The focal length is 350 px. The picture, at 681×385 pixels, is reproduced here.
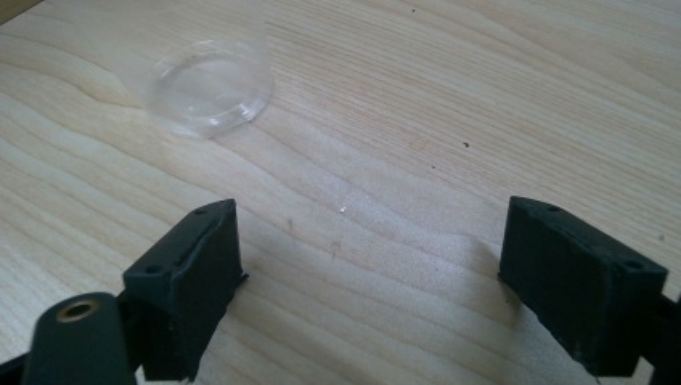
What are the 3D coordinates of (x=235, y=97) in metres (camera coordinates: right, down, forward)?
(-0.039, -0.036, 0.131)

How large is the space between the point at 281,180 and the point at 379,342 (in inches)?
2.30

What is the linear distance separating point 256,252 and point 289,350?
1.16 inches

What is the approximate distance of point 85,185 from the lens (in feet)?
0.382

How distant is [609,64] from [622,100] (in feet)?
0.065

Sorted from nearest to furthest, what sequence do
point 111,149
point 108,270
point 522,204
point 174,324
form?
point 174,324, point 522,204, point 108,270, point 111,149

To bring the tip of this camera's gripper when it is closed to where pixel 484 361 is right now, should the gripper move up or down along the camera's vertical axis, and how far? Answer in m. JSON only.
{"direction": "down", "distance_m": 0.037}

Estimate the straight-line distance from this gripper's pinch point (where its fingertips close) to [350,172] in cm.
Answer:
1.5

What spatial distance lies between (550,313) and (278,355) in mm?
65

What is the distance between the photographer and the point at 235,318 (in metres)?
0.095

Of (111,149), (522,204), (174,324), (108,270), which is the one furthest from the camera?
(111,149)

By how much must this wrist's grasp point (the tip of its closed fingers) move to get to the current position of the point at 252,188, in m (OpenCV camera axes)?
(-0.038, -0.008, 0.003)

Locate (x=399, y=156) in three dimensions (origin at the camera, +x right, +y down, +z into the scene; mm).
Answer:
(21, -12, 121)

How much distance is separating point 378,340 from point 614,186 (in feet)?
0.307

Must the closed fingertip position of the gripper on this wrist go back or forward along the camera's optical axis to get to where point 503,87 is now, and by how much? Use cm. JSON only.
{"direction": "forward", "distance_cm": 2.5}

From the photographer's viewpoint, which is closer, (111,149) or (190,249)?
(190,249)

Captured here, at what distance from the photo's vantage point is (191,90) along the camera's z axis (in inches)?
5.01

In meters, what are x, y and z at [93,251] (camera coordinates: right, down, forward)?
(-0.075, 0.018, 0.105)

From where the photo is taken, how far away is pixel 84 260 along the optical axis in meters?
0.104

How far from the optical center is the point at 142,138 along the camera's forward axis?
0.414ft

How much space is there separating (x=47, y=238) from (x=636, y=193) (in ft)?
0.620

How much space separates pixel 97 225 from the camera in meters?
0.109

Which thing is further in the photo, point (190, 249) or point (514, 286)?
point (514, 286)

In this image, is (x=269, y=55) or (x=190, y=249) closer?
(x=190, y=249)

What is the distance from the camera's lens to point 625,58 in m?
0.145

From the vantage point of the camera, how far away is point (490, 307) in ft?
0.317

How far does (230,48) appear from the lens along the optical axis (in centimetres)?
13.2
